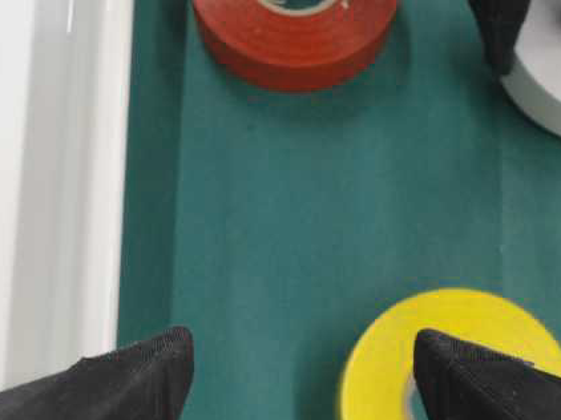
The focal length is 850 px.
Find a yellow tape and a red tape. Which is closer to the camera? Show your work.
Yellow tape: pixel (375, 402), depth ~ 25.8 cm
Red tape: pixel (297, 40), depth ~ 28.5 cm
Depths: 25.8 < 28.5
Closer: yellow tape
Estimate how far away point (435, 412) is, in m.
0.15
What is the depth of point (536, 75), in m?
0.28
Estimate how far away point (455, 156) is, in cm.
29.7
